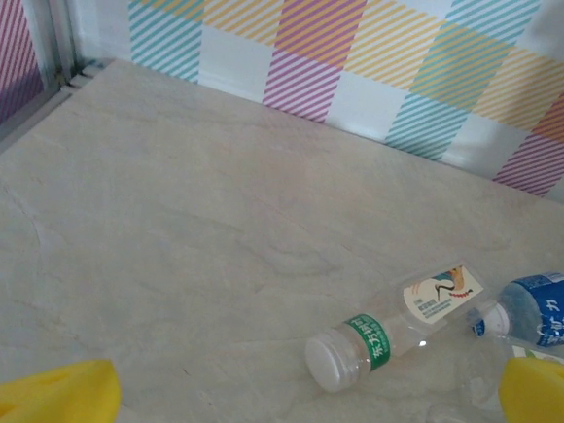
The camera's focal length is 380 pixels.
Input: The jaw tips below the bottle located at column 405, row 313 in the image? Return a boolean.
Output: True
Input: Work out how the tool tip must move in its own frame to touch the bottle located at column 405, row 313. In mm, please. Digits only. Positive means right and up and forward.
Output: [71, -100, 155]
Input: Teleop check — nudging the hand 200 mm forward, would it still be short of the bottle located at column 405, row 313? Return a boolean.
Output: False
